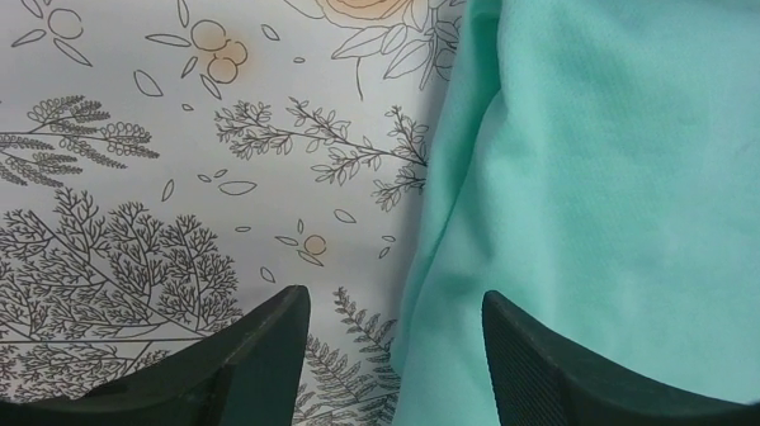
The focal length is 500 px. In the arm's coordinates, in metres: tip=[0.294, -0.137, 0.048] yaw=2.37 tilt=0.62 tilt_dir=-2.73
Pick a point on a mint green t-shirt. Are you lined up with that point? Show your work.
Mint green t-shirt: at (618, 184)
Going straight down, the gripper lands at: (369, 264)
Error right in the picture ≈ 0.078 m
Error up in the picture ≈ 0.031 m
Picture right, in the arm's axes = (cos(yaw), sin(yaw)) = (cos(2.37), sin(2.37)) = (-0.717, 0.697)
Picture up, in the arm's axes = (-sin(yaw), cos(yaw)) = (-0.697, -0.717)
Move = error right × picture right + error up × picture up = 0.078 × (-0.717, 0.697) + 0.031 × (-0.697, -0.717) = (-0.078, 0.032) m
New position = tip + move = (0.294, -0.137) + (-0.078, 0.032) = (0.216, -0.105) m
Distance to move = √((-0.078)² + 0.032²) = 0.084 m
Lined up (within 0.02 m)? 0.084 ≥ 0.02, so no
